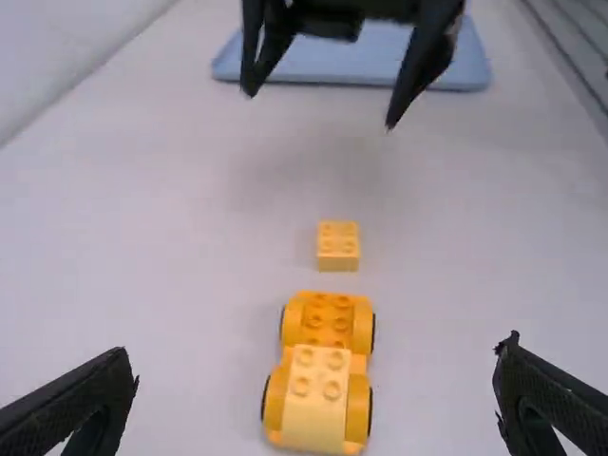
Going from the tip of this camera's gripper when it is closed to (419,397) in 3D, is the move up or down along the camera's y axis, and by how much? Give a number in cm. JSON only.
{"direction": "down", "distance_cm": 6.8}

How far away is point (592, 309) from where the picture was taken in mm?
263

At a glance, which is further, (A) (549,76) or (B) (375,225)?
(A) (549,76)

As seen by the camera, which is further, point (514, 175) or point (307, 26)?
point (514, 175)

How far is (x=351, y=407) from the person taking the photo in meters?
0.193

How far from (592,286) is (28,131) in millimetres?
606

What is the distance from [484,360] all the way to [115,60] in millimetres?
649

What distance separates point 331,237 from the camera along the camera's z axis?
0.292 meters

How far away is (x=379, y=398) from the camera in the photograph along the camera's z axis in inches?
8.96

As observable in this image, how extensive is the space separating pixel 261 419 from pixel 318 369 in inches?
2.10

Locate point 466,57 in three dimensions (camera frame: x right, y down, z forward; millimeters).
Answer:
(219, -247, 521)

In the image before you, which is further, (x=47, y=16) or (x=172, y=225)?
(x=47, y=16)

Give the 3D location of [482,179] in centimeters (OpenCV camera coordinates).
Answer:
(16.5, -5.1, 35.9)

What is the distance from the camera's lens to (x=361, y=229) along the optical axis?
12.63 inches

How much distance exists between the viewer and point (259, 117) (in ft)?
1.471

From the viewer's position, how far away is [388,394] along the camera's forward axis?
0.752 ft

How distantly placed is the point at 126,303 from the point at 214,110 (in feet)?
0.906

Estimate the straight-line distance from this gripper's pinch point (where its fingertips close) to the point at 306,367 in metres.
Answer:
0.113

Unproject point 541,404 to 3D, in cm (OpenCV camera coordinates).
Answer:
(4.7, 3.6, 7.6)

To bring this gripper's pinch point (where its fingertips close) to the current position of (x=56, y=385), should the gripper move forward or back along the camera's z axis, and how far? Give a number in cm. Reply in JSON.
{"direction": "back", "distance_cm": 2.3}

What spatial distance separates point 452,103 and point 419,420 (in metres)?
0.377

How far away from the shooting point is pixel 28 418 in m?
0.062

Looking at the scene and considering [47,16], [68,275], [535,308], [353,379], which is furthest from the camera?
[47,16]

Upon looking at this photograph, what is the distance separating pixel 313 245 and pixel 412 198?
10.8 centimetres

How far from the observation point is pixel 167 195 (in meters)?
0.360

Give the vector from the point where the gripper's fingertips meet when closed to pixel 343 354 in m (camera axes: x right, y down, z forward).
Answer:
(0.017, 0.034, 0.112)

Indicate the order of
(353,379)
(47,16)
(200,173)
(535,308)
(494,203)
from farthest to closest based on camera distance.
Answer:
1. (47,16)
2. (200,173)
3. (494,203)
4. (535,308)
5. (353,379)
